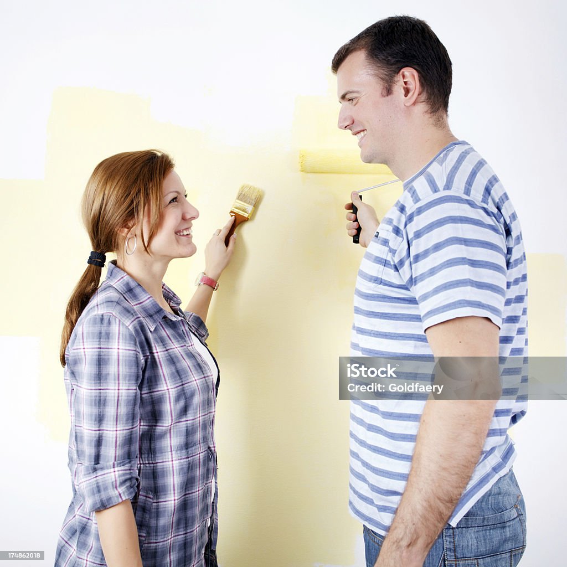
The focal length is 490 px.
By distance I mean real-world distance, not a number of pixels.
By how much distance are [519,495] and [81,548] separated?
0.89m

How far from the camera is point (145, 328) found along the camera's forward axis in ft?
3.49

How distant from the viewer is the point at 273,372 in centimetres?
144

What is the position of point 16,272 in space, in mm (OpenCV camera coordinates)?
(-788, -33, 1450)

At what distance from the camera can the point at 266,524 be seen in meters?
1.45

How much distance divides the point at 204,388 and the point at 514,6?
1.35 m

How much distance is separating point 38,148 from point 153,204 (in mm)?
556

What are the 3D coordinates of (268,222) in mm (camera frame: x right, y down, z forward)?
(-44, -178, 1434)

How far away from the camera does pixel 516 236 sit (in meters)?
0.90

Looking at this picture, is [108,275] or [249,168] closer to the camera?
[108,275]

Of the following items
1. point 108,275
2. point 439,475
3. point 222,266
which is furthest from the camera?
point 222,266

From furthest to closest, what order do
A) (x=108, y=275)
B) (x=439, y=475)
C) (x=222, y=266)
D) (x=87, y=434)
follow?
(x=222, y=266)
(x=108, y=275)
(x=87, y=434)
(x=439, y=475)

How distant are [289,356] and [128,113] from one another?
846mm

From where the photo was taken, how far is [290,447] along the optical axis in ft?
4.72

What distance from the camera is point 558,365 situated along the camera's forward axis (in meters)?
1.46

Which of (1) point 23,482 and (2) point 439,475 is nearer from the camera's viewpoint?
(2) point 439,475

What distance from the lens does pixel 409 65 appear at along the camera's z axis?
3.28 ft

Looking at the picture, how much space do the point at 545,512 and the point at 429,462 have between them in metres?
0.96

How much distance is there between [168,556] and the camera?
107 cm

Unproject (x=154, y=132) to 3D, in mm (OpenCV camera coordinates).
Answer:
(-374, -437, 1425)

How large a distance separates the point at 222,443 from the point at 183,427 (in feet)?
1.29

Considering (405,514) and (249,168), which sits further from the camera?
(249,168)

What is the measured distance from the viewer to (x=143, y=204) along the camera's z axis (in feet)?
3.69
